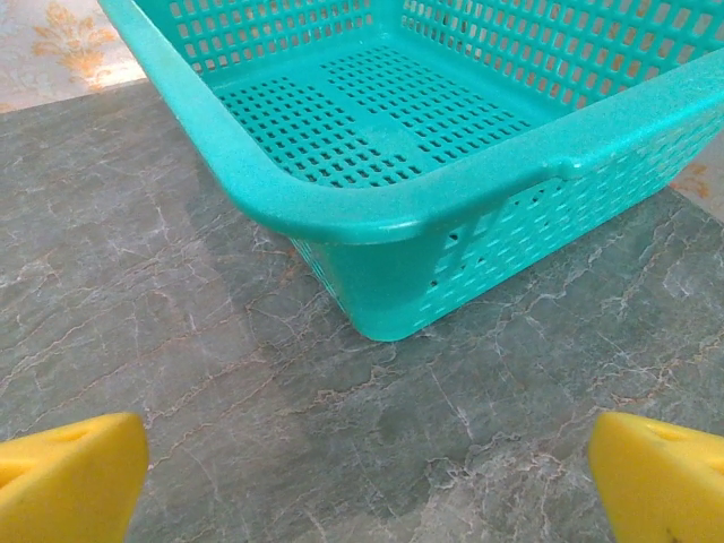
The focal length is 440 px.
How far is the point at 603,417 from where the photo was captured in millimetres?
90

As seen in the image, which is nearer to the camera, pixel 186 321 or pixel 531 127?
pixel 186 321

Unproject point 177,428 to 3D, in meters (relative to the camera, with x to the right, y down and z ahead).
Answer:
(-0.072, 0.061, 0.167)

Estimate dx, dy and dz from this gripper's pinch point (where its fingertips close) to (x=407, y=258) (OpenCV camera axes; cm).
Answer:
(1.1, -3.8, 2.7)

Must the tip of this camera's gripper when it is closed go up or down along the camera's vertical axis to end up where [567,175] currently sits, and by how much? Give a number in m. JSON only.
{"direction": "up", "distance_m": 0.055}

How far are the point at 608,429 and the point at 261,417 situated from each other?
0.122 metres

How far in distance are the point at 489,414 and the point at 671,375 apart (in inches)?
2.92

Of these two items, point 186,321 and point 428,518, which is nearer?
point 428,518

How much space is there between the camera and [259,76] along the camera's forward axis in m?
0.363

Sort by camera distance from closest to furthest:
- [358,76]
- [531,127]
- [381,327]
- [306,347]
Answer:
1. [381,327]
2. [306,347]
3. [531,127]
4. [358,76]

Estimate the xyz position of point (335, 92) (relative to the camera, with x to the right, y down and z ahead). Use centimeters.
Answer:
(-2.4, -13.5, 33.9)

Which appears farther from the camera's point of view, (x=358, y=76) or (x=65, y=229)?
(x=358, y=76)

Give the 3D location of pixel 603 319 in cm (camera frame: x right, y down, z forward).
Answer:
(10.2, 2.2, 18.9)

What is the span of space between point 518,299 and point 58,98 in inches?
15.77

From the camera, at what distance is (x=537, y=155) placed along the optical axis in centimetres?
9.4

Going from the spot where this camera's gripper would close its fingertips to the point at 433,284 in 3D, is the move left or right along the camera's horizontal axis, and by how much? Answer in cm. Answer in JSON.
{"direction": "right", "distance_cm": 2.2}

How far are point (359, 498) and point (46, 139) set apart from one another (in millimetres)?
338

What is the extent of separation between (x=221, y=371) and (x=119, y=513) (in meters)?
0.099

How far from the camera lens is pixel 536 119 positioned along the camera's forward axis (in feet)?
0.985

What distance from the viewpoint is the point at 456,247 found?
0.130 meters

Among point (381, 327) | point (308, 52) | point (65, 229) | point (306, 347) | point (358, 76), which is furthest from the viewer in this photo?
point (308, 52)

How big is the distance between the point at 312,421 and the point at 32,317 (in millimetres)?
149

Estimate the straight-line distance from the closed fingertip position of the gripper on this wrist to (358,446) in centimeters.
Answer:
7.2

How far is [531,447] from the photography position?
0.508 feet

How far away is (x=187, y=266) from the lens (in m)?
0.225

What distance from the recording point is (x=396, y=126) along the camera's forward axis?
30.1 cm

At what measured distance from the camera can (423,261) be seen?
0.126 m
